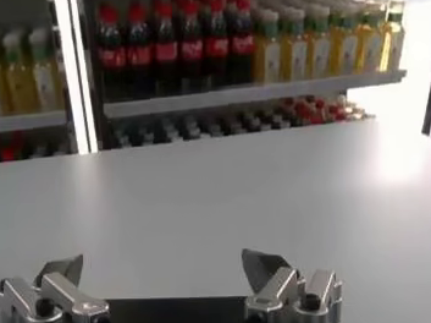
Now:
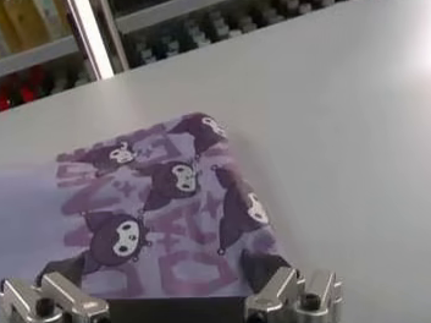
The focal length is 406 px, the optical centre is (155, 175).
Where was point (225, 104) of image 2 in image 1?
[199, 187]
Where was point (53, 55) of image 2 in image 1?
[39, 124]
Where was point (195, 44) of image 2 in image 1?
[169, 139]
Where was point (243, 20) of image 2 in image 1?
[213, 126]
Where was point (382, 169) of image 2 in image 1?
[316, 250]
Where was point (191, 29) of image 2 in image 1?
[166, 126]
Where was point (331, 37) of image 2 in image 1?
[286, 151]
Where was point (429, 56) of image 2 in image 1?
[355, 177]
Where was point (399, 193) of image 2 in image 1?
[326, 268]
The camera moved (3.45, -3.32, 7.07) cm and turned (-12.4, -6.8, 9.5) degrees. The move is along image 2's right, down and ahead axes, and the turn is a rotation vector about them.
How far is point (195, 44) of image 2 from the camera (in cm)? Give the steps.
In image 1: (169, 139)
Lens distortion: small
Corrected for the turn = (169, 139) rotated by (12.4, 6.8, -9.5) degrees = (205, 41)
Parallax in x = 205 - 195 = 10 px
Pixels from centre = 205 - 155 = 50 px
Depth = (focal length * move right - pixels from centre * move ahead) / parallax = (406 * 3.45 - 50 * 7.07) / 10 = (1400.7 - 353.5) / 10 = 1047.2 / 10 = 104.7 cm
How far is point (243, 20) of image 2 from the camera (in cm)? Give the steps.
In image 1: (213, 126)
Lens distortion: small
Corrected for the turn = (213, 126) rotated by (12.4, 6.8, -9.5) degrees = (250, 17)
Parallax in x = 250 - 243 = 7 px, too small to triangulate
Estimated depth ≈ 112.3 cm
